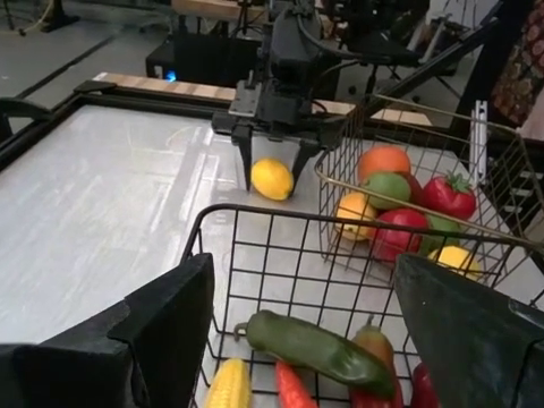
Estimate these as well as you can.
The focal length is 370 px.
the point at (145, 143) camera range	60cm
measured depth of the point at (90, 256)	39cm
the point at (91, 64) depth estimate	313cm
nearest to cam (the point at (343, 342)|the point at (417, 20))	the point at (343, 342)
